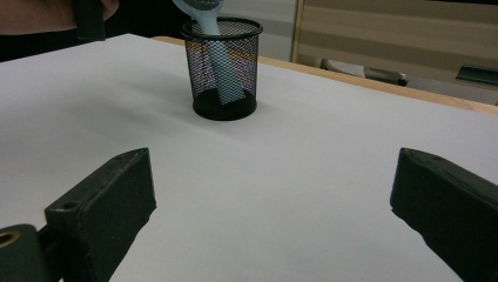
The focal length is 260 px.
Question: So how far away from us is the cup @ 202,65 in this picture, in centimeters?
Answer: 26.9cm.

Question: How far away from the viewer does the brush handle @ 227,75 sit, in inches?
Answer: 10.8in.

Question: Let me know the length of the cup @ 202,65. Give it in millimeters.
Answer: 125mm.

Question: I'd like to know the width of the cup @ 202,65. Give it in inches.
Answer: 3.0in.

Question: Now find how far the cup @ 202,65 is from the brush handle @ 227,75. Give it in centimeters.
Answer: 2.8cm.

